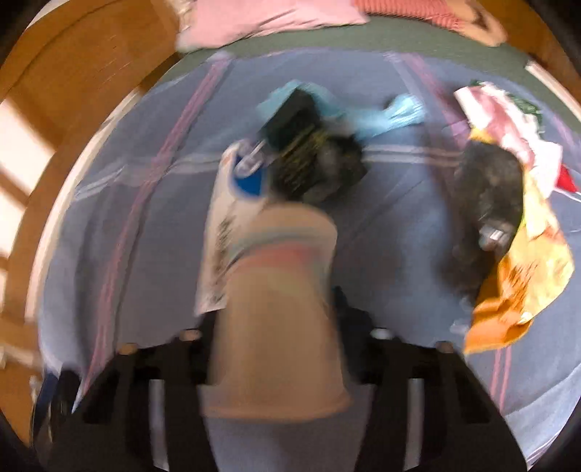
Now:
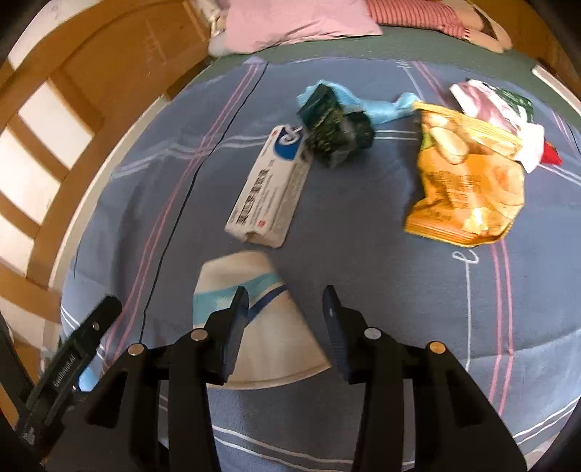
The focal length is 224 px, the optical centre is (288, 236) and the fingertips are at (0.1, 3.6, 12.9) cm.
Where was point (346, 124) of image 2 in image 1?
[328, 154]
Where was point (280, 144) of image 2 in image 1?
[236, 177]
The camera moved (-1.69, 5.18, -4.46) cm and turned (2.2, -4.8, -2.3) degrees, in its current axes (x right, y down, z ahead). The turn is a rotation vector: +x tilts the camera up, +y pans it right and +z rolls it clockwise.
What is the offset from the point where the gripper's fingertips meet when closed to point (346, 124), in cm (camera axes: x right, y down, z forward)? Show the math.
Match in image 1: (328, 154)
Lens distortion: too large to triangulate
Depth ≈ 16.9 cm
Right of the camera ≈ 5.0 cm
Down from the camera ≈ -9.5 cm
Offset = (right, down, depth) − fingertips = (5.0, -9.5, 16.9) − (0.1, 3.6, 12.9) = (4.9, -13.1, 4.0) cm
Is that point where the fingertips would close? no
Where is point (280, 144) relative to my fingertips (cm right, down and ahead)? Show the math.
Match in image 1: (236, 177)
Lens distortion: too large to triangulate
Depth ≈ 21.2 cm
Right of the camera ≈ -0.8 cm
Down from the camera ≈ -9.2 cm
Offset = (right, down, depth) − fingertips = (-0.8, -9.2, 21.2) − (0.1, 3.6, 12.9) = (-0.9, -12.8, 8.3) cm
Is that point where the fingertips would close? no
